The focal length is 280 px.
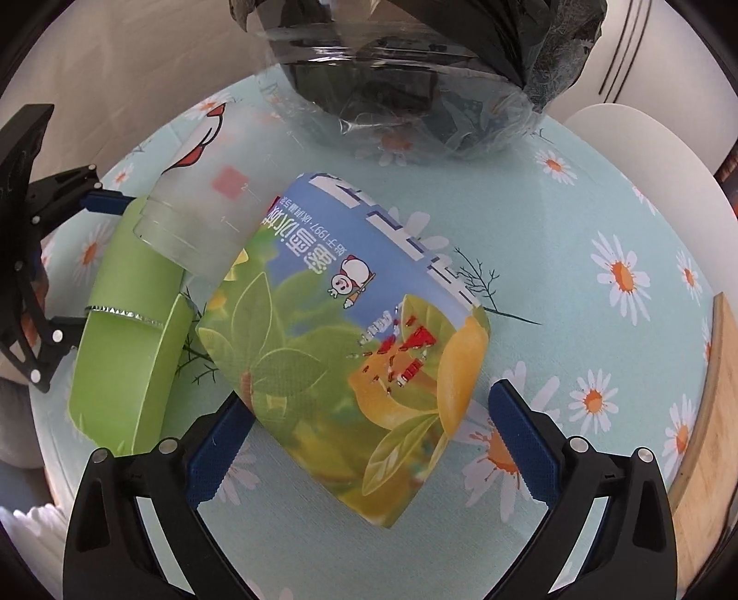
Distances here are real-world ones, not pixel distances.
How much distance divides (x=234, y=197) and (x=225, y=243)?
0.018m

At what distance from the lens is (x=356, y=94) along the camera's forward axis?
4.77 inches

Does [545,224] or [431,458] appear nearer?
[431,458]

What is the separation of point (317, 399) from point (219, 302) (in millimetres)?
49

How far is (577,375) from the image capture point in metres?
0.112

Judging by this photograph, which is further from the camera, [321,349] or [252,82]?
[252,82]

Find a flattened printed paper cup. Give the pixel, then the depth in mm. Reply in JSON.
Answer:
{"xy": [351, 333], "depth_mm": 87}

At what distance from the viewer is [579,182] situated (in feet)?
0.541

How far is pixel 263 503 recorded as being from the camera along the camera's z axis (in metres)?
0.096

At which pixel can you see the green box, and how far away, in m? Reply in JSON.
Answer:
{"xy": [125, 337], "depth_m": 0.117}

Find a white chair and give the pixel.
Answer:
[646,153]

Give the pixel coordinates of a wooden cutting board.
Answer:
[706, 406]

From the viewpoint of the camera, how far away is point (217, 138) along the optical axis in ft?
0.286

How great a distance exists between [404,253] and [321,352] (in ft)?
0.141

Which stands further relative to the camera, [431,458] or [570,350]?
[570,350]

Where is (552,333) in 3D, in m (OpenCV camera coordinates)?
(0.093, 0.014, 0.121)

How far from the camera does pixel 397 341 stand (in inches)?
3.52

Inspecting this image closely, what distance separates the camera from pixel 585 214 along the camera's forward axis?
152 millimetres

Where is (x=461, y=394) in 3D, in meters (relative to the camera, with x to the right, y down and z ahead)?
(0.033, 0.031, 0.094)

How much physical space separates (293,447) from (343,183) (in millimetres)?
93

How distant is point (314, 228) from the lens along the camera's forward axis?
0.093 metres
